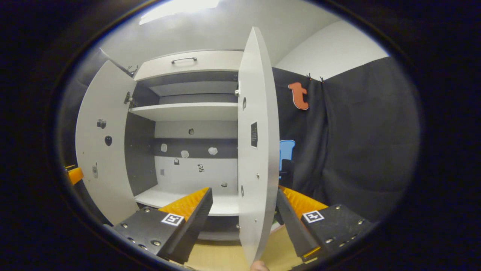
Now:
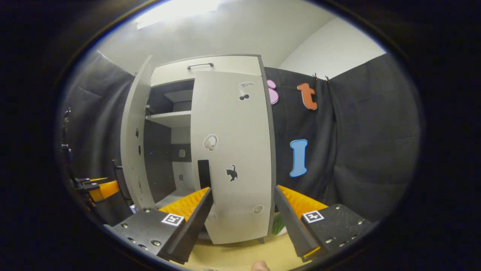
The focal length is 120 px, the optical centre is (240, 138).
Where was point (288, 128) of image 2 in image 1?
hidden
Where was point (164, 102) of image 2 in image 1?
[150, 96]
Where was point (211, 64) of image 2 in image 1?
[194, 59]
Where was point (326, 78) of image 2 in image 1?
[320, 79]
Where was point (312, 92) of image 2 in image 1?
[304, 91]
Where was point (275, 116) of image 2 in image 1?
hidden
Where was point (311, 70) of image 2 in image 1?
[305, 71]
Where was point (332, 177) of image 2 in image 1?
[321, 180]
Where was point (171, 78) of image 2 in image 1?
[156, 72]
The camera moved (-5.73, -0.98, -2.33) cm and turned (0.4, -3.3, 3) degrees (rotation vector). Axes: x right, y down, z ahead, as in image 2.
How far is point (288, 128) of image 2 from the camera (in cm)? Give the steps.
Same point in image 1: hidden, so can't triangulate
Depth ~ 79.3 cm
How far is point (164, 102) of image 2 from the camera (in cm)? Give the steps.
Same point in image 1: (150, 96)
Lens distortion: too large to triangulate
Depth ~ 51.1 cm
